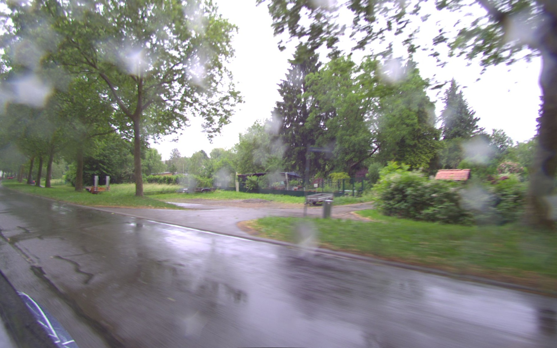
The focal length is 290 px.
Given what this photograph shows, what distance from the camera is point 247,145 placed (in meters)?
50.1

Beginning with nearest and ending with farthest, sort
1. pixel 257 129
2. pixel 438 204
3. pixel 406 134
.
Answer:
pixel 438 204
pixel 406 134
pixel 257 129

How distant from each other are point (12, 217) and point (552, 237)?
16.5 meters

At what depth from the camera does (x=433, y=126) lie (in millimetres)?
34652

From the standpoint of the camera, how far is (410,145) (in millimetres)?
39334

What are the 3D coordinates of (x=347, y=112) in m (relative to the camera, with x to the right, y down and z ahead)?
(9.21, -7.37, 36.21)

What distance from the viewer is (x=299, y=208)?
1926cm

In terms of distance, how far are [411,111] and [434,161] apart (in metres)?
7.53

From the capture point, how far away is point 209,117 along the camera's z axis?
20973mm

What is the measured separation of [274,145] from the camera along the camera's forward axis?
43.5m

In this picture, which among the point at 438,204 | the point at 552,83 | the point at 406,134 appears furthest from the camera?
the point at 406,134

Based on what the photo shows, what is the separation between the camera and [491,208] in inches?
487

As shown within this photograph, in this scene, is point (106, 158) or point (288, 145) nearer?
point (288, 145)

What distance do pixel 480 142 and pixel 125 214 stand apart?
50967 mm

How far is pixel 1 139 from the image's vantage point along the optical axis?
33.9 meters

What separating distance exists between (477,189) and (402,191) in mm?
3314

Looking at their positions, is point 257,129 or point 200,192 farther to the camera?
point 257,129

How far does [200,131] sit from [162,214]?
420 inches

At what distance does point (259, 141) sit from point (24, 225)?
4032 cm

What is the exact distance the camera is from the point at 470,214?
1302 cm

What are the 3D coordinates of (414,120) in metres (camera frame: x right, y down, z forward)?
(15.52, -5.63, 32.11)

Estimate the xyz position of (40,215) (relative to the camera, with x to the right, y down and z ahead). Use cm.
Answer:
(-947, 169, 1173)

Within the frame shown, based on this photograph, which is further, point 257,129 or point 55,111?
point 257,129
